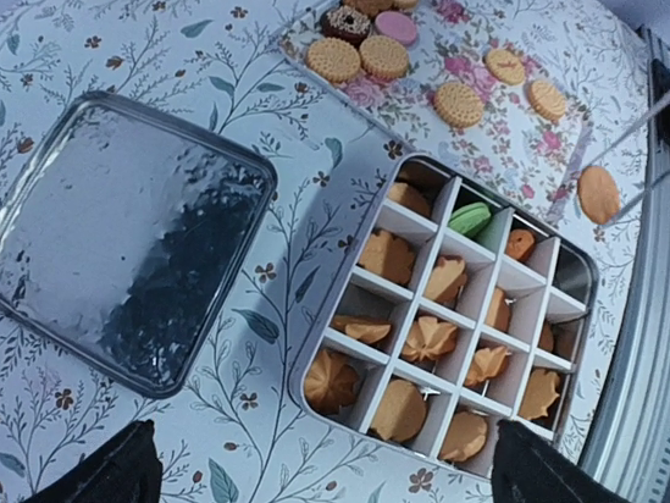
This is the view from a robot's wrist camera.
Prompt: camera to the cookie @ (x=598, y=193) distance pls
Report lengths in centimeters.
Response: Around 37.3 centimeters

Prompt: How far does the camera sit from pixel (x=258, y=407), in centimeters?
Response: Around 25.4 centimeters

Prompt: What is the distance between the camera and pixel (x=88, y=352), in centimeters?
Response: Around 23.7 centimeters

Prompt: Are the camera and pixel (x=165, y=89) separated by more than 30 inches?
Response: Nope

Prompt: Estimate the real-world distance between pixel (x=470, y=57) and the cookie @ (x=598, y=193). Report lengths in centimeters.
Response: Around 19.5 centimeters

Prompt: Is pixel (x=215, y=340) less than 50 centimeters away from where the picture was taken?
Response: Yep

